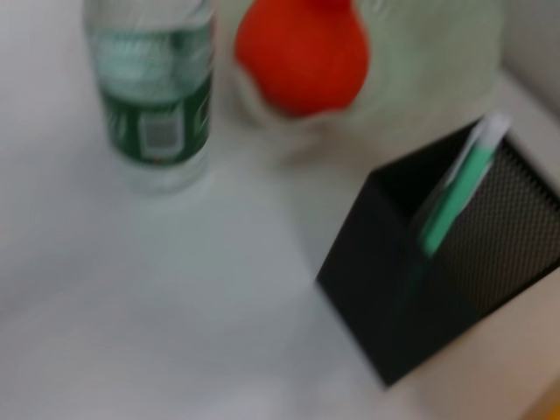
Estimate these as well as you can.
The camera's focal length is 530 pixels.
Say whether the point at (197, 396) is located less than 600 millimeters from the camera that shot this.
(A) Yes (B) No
A
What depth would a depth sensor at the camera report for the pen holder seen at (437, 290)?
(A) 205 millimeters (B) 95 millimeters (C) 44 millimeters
A
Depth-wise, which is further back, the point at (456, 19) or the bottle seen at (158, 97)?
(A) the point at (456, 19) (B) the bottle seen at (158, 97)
A
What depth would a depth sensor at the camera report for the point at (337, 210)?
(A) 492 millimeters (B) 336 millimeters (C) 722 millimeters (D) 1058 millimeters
B
